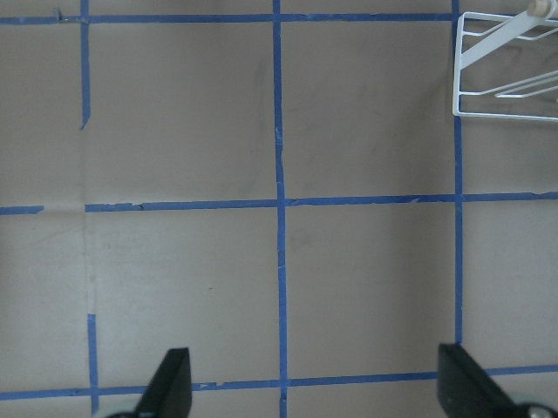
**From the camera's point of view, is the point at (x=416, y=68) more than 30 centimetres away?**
Yes.

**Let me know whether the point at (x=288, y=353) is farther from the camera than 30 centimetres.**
Yes.

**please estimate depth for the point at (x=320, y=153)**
53.0 centimetres.

